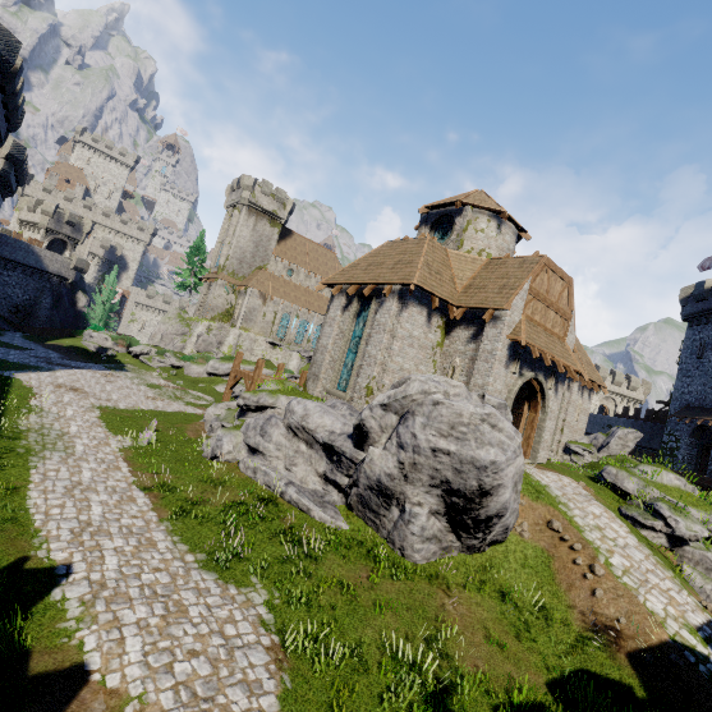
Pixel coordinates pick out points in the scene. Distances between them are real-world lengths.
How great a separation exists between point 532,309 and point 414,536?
11.2 metres

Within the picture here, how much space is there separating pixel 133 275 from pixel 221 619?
8403 centimetres

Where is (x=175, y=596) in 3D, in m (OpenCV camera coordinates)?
(-3.90, 5.18, 9.11)

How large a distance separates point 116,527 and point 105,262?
7668cm

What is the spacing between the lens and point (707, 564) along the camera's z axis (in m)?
14.3

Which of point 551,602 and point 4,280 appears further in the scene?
point 4,280

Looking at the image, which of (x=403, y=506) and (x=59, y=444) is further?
(x=59, y=444)

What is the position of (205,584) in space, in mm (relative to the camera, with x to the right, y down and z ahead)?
(-3518, 5318, 9818)

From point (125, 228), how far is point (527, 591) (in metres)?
86.9

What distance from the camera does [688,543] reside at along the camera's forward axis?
15.2 meters

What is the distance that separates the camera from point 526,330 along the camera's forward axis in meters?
17.0

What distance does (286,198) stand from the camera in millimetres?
57637

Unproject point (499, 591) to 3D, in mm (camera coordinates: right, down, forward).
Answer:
(4116, 6720, 12031)

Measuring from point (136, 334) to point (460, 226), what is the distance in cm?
7139

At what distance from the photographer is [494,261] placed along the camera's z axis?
65.5 ft

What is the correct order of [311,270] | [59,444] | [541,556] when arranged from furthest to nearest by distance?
1. [311,270]
2. [59,444]
3. [541,556]

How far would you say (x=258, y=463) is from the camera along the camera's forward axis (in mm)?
16220

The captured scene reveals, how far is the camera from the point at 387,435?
43.8 ft

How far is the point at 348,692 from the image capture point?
8020mm

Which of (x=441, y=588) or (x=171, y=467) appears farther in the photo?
(x=171, y=467)

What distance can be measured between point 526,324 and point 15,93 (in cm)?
3025

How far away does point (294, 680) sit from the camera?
311 inches

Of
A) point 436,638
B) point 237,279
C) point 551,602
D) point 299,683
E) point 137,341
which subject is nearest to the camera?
point 299,683
